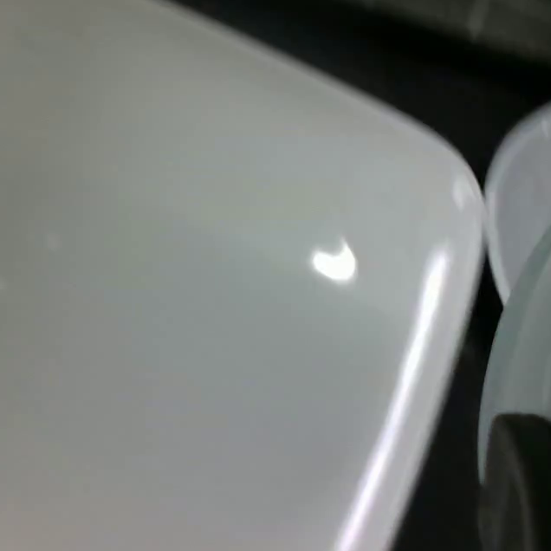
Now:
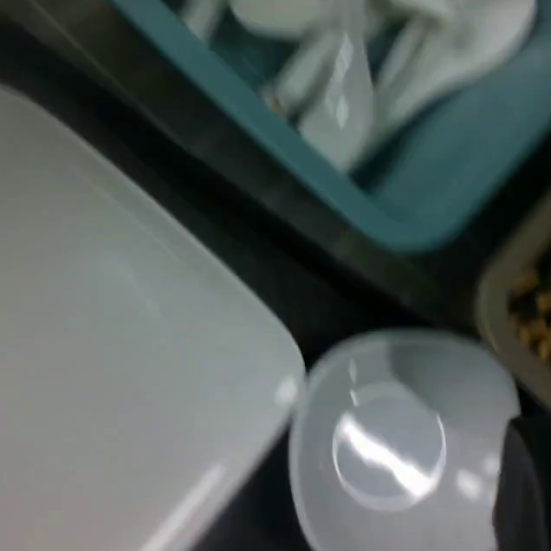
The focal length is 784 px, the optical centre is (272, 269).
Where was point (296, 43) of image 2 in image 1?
out of view
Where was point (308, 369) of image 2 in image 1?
[483, 177]
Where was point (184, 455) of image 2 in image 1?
[368, 303]
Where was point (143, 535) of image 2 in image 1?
[349, 402]
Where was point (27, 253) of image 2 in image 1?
[141, 136]
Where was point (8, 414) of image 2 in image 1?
[168, 304]
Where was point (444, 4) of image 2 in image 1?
out of view
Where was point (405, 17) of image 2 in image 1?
out of view
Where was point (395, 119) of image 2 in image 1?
out of view
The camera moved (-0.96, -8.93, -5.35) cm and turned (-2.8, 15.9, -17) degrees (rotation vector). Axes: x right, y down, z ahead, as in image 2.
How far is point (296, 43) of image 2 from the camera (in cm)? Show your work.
In image 1: out of view, so can't triangulate
Depth by eye ≈ 40.0 cm
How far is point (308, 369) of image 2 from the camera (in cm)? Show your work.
In image 1: (483, 177)
Lens distortion: small
With the camera's turn undone = (483, 177) rotated by (2.8, -15.9, 17) degrees = (287, 175)
Parallax in y = 175 - 369 = -194 px
Pixels from centre = 175 - 269 = -94 px
Depth = (focal length × move down - pixels from centre × move ahead) / parallax = (784 × (-8.93) - (-94) × (-5.35)) / (-194) = (-7001.12 - 502.9) / (-194) = -7504.02 / (-194) = 38.7 cm
